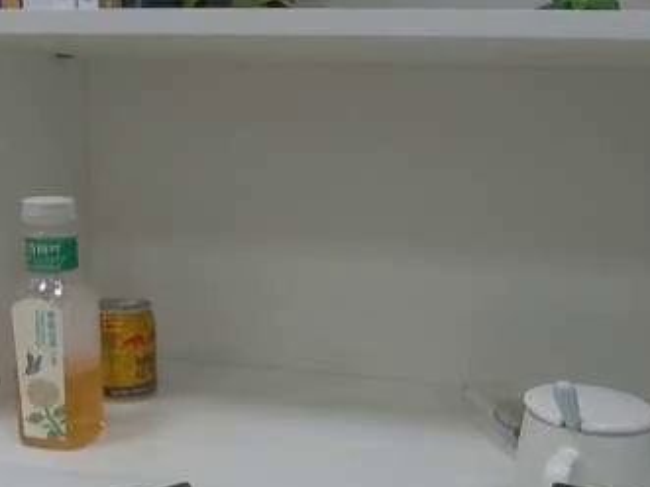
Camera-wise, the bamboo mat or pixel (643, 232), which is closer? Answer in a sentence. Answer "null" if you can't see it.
null
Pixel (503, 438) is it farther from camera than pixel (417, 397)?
no
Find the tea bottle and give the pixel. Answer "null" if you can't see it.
(57, 330)
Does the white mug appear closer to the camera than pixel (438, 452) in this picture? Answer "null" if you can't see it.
yes
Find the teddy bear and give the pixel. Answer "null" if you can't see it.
null
